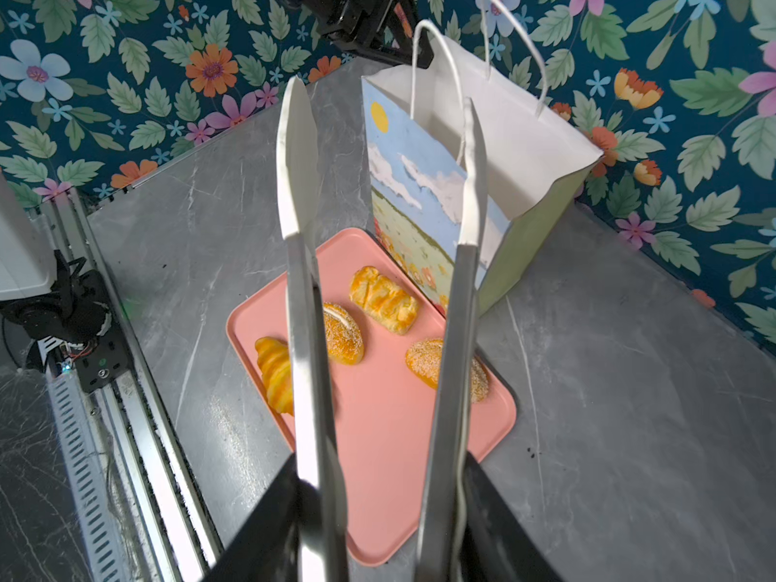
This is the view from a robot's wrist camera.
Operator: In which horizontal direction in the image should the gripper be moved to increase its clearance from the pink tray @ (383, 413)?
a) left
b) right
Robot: a) left
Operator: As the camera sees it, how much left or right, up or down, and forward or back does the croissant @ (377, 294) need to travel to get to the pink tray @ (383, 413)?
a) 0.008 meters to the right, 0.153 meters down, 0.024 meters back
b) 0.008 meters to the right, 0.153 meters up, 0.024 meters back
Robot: a) 0.008 meters to the right, 0.153 meters down, 0.024 meters back
